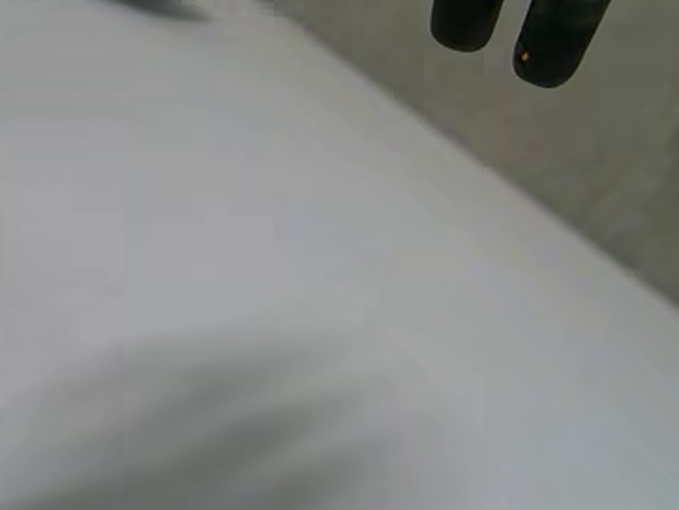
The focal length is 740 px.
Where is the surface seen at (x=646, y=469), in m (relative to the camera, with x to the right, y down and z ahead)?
(0.146, 0.104, 0.379)

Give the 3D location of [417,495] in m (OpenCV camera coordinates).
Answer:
(0.027, 0.087, 0.274)

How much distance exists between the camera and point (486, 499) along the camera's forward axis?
294 mm

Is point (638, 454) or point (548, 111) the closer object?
point (638, 454)

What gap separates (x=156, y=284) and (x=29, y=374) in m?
0.082

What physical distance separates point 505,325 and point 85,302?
25.4 centimetres

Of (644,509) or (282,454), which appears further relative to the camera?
(644,509)

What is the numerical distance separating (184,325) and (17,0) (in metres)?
0.323

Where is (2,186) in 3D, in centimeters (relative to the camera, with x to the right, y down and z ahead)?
(-14.3, -2.9, 29.8)

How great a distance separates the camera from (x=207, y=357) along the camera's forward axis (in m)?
0.277

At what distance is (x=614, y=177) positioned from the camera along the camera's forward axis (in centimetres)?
67.5

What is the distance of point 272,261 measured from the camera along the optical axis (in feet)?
1.192

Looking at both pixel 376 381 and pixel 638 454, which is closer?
pixel 376 381

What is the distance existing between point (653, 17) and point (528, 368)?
1.259 ft

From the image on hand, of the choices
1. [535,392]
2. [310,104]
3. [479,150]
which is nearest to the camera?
[535,392]

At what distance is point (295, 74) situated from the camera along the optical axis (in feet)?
2.207

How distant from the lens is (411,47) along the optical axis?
779 mm

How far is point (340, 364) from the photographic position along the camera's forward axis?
31.8 cm

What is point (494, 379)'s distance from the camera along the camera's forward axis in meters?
0.376

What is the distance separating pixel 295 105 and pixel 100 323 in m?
0.365

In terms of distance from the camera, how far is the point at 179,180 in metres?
0.382

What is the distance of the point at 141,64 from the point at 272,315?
26.0 cm

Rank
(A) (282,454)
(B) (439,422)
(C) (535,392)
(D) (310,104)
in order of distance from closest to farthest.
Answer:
1. (A) (282,454)
2. (B) (439,422)
3. (C) (535,392)
4. (D) (310,104)
